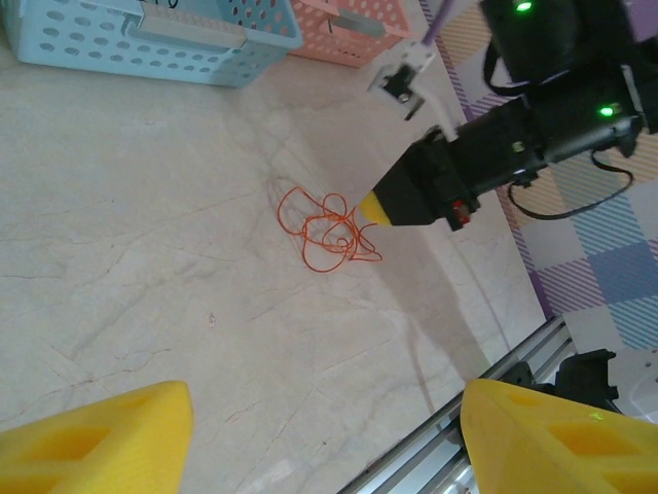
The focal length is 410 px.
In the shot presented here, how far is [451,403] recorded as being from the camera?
45.8cm

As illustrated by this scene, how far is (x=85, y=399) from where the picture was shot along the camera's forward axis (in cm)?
24.0

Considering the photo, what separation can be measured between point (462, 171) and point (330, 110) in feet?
0.765

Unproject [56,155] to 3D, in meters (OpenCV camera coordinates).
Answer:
(-0.181, -0.063, 0.272)

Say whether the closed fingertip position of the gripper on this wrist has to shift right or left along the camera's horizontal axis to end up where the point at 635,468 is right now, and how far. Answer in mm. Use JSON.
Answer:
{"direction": "right", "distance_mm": 45}

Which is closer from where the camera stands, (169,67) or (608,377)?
(169,67)

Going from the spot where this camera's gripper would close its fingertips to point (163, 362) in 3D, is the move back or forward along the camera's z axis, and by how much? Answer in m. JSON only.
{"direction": "forward", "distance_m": 0.182}

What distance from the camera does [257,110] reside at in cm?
40.6

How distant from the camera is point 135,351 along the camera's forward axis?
10.46 inches

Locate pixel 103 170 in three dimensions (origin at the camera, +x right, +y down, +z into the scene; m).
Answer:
(-0.159, -0.056, 0.289)

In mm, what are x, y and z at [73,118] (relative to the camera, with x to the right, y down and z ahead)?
(-179, -93, 287)

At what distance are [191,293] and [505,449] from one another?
10.43 inches

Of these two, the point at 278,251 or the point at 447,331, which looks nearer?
the point at 278,251

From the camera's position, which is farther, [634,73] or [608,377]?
[608,377]

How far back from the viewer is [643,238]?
2.105 feet

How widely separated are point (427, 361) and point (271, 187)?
25.8cm

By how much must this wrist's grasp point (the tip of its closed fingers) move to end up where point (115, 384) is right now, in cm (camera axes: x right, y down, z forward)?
(-13.2, 5.0, 15.9)

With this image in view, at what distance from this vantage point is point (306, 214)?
40.5 cm

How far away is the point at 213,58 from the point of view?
0.331 meters

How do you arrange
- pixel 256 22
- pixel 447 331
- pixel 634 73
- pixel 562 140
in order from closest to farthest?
pixel 634 73
pixel 562 140
pixel 256 22
pixel 447 331

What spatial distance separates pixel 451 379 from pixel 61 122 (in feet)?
1.491

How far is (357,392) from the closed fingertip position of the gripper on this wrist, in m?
0.301

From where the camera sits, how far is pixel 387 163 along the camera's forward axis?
52.5 centimetres

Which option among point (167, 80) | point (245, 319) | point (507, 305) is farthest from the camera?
point (507, 305)

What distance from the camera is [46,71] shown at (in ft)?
0.933

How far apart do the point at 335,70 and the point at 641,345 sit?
65.9 centimetres

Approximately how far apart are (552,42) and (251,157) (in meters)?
0.253
